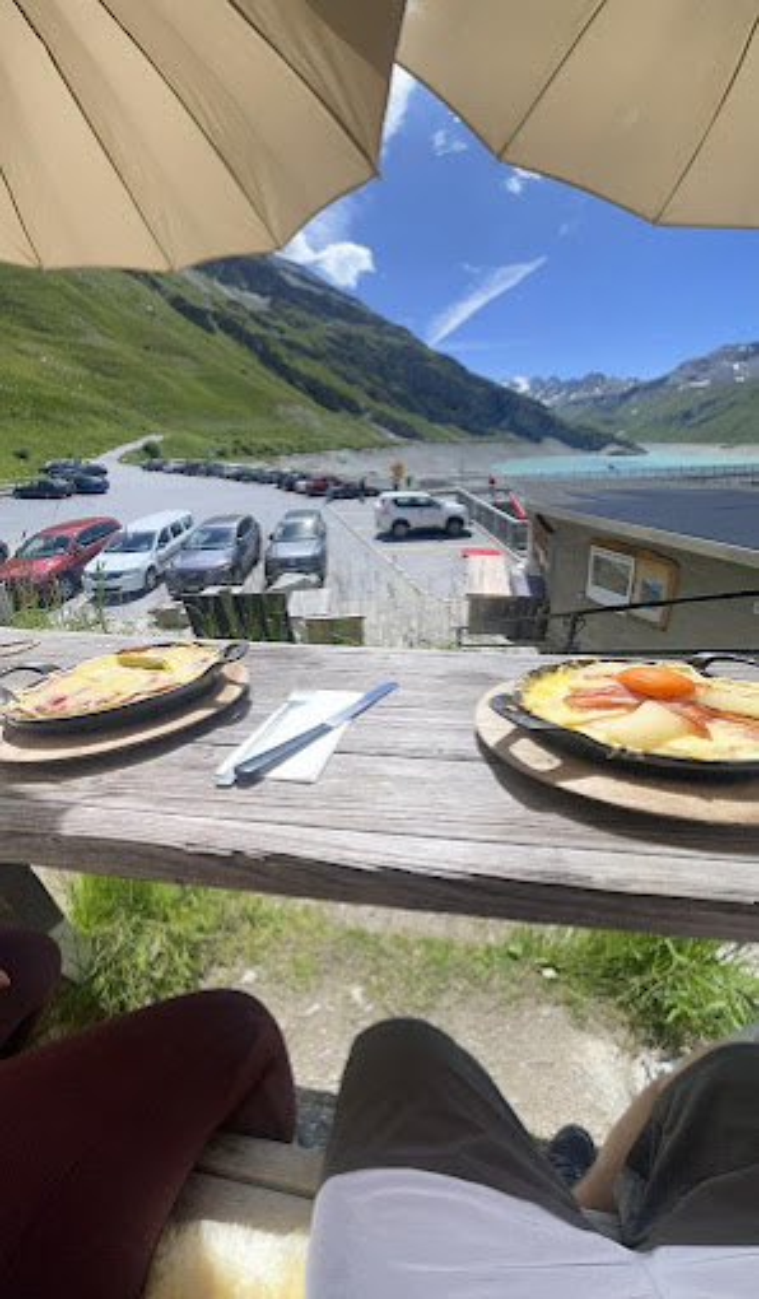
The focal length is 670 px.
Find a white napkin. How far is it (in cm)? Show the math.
Pixel: (289, 729)
Opposite edges: (217, 783), (360, 694)
Size in the image = sqrt((360 - 217)**2 + (783 - 694)**2) = 168 px
Actual size ~ 15.3 cm
Depth = focal length * actual size / size in the image = 670 * 15.3 / 168 = 61.0 cm
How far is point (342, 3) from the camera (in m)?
0.667
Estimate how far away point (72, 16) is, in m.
0.757
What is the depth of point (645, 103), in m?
0.708
